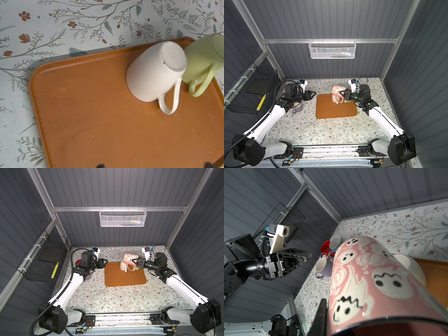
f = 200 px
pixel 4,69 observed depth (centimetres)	32.8
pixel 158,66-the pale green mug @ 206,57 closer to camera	pixel 158,66
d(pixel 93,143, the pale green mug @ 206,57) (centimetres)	24.2
